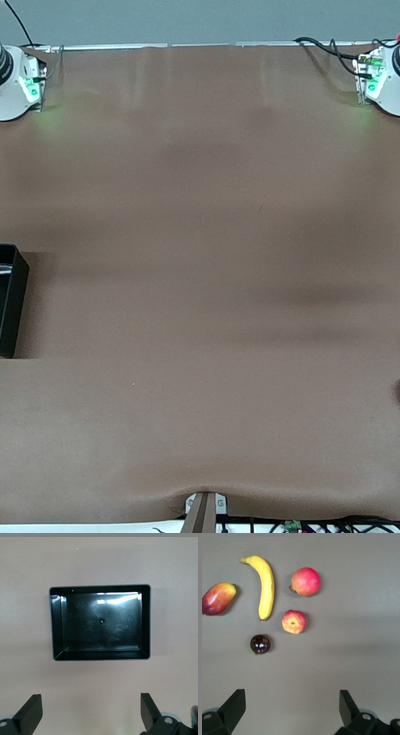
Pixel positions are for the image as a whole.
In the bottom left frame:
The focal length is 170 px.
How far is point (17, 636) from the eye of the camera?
2.200ft

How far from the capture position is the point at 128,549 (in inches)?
23.47

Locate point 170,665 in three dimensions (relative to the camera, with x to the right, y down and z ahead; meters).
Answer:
(0.276, 0.114, 0.641)

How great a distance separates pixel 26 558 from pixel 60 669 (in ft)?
1.454

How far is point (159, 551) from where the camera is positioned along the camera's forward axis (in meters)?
0.589

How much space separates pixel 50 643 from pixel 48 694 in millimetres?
212

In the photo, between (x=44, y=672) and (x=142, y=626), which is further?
(x=44, y=672)

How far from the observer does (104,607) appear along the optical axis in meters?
0.629

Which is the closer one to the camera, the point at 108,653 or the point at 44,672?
the point at 108,653

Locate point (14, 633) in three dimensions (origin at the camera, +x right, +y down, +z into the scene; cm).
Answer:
(-33.4, -1.0, 66.9)

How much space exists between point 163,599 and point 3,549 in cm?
62.4

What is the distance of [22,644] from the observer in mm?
673

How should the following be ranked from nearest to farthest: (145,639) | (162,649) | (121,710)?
1. (145,639)
2. (162,649)
3. (121,710)

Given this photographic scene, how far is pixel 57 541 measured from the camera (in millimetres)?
610

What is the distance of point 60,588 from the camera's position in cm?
54.6

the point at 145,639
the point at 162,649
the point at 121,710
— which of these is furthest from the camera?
the point at 121,710

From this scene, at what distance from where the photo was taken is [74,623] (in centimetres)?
64.6

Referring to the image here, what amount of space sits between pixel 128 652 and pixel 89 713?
30.5 cm

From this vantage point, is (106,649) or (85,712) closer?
(106,649)

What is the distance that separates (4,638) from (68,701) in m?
0.360

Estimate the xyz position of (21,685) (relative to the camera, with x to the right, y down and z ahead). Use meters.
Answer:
(-0.319, 0.206, 0.697)

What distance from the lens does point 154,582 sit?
0.605 metres

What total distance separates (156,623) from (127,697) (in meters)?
0.315
